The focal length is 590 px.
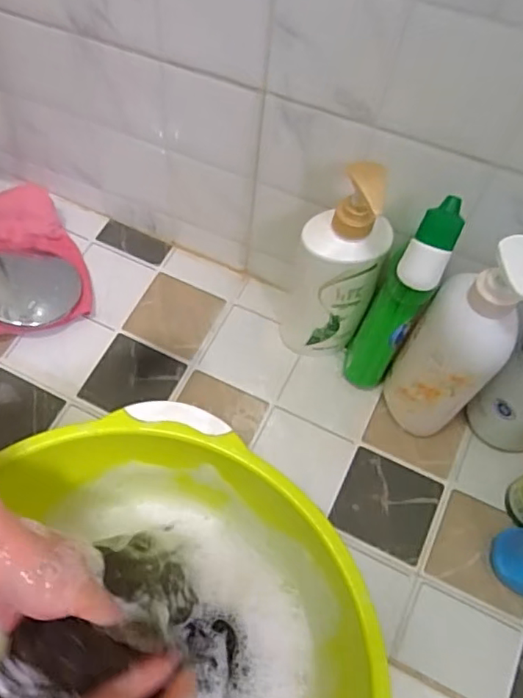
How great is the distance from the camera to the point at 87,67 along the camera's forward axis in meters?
0.591

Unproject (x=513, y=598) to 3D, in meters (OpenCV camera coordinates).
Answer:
(0.236, 0.240, 0.581)

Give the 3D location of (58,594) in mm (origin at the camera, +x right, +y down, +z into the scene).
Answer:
(-116, 140, 312)

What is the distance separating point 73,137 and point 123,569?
0.516m

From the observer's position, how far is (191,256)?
2.448 feet

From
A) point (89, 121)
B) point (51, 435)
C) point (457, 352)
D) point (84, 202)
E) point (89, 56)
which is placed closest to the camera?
point (51, 435)

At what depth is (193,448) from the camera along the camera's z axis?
0.472m

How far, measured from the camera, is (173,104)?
0.578 m

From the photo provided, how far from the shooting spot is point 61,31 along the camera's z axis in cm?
57.1

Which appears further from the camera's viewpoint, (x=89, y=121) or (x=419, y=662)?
(x=89, y=121)

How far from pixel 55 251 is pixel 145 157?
16.8 cm

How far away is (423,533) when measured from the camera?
1.987 feet

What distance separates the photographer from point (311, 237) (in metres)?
0.550

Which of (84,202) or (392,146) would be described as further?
(84,202)

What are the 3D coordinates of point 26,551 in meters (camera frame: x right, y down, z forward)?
(-0.133, 0.114, 0.308)

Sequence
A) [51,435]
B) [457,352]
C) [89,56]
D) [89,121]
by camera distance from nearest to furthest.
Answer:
[51,435]
[457,352]
[89,56]
[89,121]

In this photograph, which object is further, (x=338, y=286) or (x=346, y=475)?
(x=346, y=475)

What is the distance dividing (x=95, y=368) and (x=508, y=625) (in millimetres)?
492

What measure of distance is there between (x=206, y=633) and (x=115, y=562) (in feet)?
0.473

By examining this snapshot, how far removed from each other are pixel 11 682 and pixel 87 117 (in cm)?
55.8

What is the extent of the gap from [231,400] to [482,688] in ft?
1.177

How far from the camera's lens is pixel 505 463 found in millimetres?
650

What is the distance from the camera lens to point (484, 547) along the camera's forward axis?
60.1 centimetres
